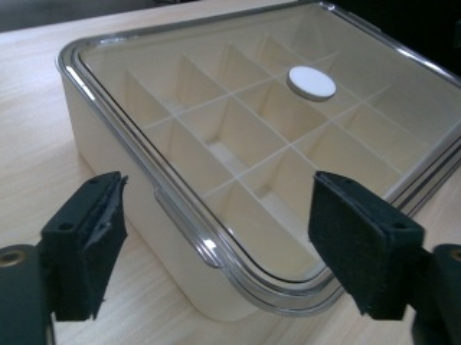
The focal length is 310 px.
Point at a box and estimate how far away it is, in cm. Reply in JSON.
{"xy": [221, 295], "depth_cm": 14.9}
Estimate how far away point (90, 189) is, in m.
0.090
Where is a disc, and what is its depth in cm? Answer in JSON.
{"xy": [311, 82], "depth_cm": 21.9}
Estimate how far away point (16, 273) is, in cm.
6.1
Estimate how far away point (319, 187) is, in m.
0.094
